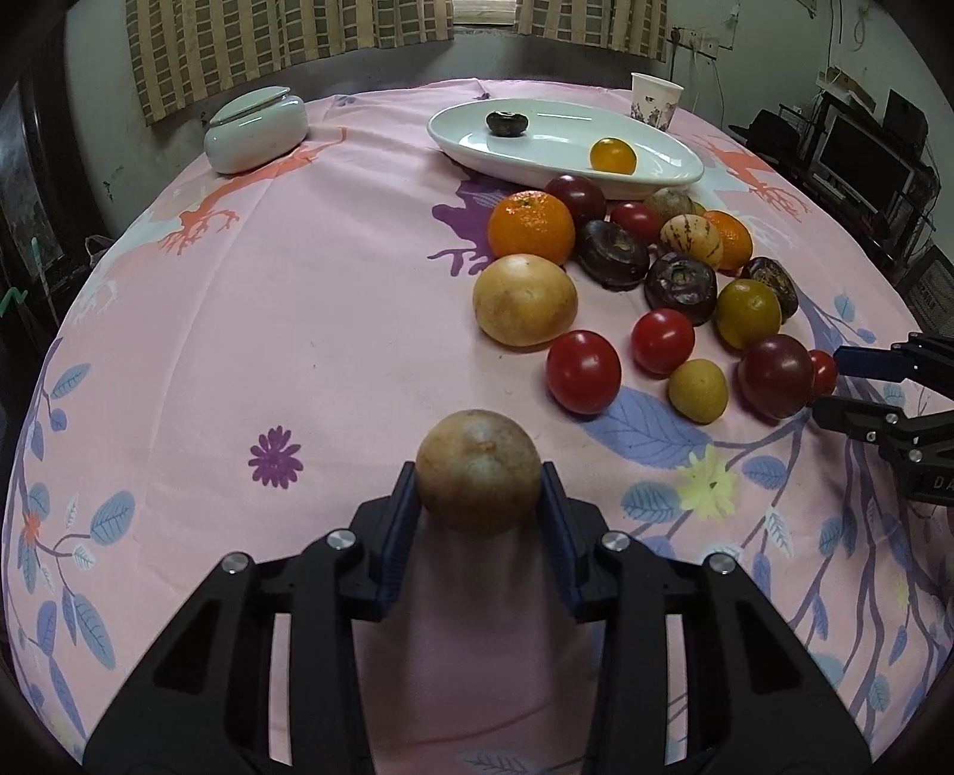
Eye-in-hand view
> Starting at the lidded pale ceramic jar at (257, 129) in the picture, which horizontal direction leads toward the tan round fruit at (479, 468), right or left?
right
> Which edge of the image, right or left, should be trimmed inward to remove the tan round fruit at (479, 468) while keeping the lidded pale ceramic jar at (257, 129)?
right
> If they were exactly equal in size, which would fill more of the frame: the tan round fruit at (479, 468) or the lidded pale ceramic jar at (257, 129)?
the tan round fruit
